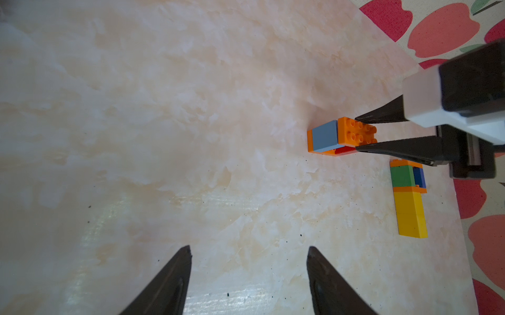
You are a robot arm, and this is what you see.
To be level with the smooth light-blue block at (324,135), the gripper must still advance 161 mm.
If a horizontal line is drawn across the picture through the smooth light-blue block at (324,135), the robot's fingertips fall below it.
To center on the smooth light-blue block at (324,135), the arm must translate right.
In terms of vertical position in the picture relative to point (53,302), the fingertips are further up.
